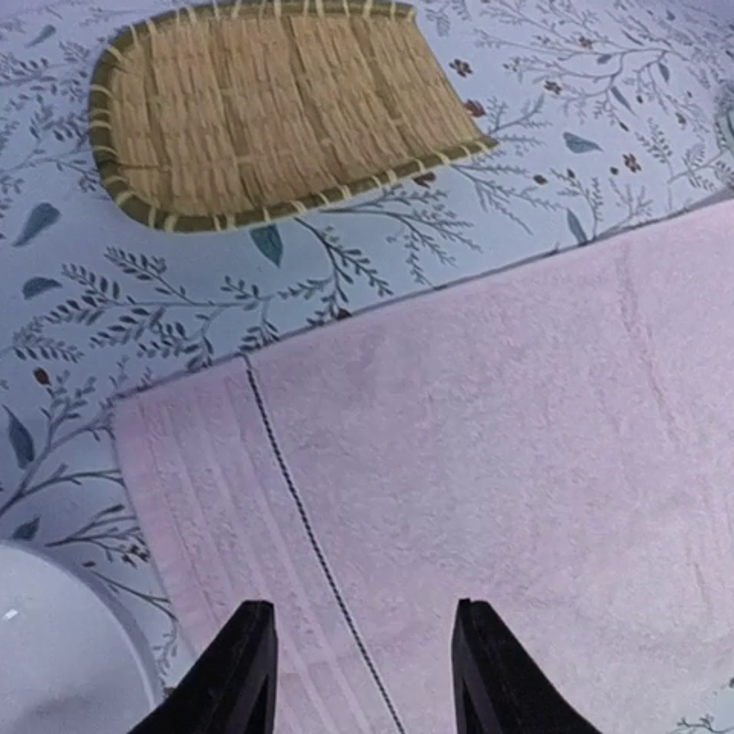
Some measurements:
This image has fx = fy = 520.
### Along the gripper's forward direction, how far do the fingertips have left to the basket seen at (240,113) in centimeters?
24.4 centimetres

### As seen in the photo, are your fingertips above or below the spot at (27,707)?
above

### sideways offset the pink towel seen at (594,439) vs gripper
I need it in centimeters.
right: 12.6 centimetres

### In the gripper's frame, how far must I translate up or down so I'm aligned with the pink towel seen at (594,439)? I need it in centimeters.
down: 6.7 centimetres

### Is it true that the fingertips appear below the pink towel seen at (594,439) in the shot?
yes

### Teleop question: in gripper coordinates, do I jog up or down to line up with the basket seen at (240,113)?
up

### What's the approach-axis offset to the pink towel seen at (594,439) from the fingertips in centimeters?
16.0 centimetres

